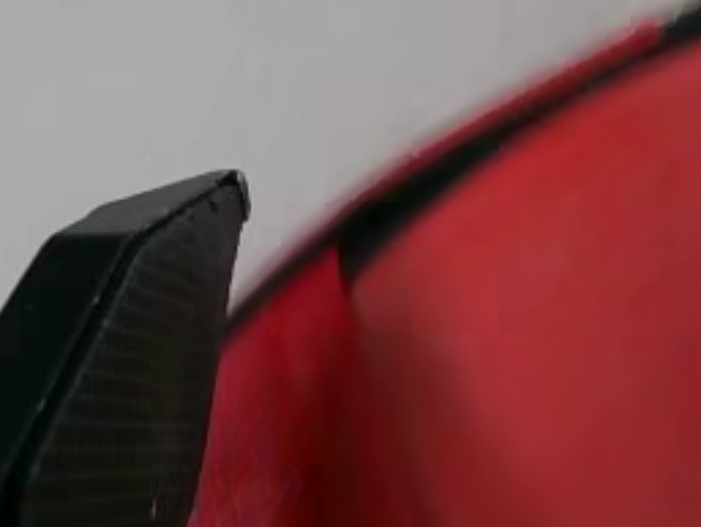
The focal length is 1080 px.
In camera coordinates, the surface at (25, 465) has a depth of 6.4 centimetres.
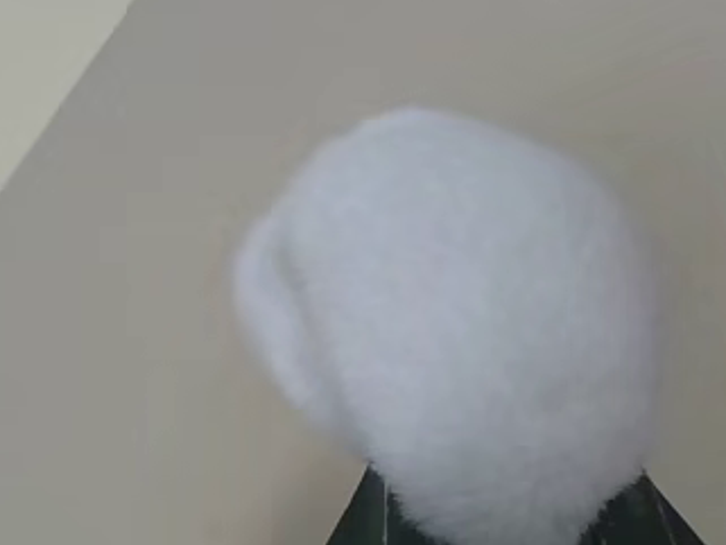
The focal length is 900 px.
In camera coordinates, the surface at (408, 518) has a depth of 6.7 centimetres.
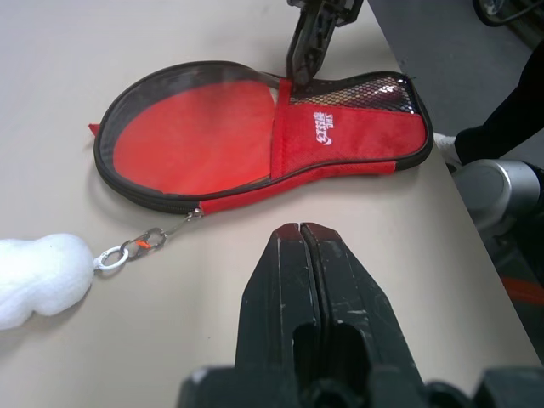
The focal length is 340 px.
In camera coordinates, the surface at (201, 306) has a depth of 21.5 centimetres.
